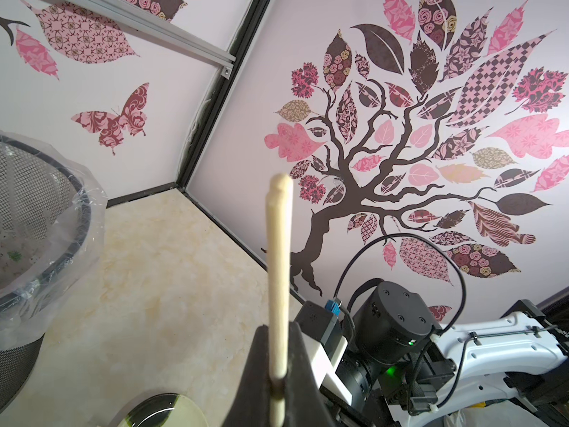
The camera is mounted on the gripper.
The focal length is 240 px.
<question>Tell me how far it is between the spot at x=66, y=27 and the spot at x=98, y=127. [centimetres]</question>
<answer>19.1 centimetres</answer>
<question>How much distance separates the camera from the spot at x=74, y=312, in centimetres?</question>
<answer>40.6 centimetres</answer>
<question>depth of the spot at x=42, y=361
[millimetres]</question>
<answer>344 millimetres</answer>
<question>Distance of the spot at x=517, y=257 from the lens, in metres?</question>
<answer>0.642 metres</answer>
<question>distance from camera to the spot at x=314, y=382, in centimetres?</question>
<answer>6.9 centimetres</answer>
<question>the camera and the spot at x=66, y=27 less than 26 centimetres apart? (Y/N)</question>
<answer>N</answer>
